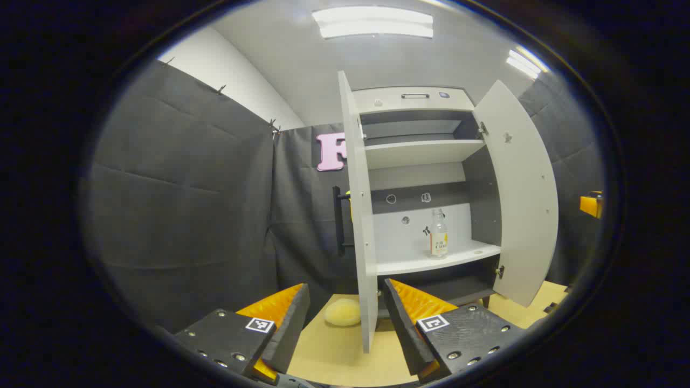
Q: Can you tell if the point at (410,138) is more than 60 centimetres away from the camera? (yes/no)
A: Yes.
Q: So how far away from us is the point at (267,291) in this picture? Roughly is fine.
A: Around 81 centimetres.
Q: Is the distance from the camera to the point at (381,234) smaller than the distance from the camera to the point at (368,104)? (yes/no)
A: No.
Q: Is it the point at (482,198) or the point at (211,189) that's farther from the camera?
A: The point at (211,189).
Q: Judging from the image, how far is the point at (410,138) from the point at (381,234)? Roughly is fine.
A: Around 57 centimetres.
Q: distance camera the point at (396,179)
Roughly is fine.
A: Around 81 centimetres.
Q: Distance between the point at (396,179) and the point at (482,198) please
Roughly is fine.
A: Around 43 centimetres.
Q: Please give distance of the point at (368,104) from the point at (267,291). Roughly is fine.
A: Around 121 centimetres.
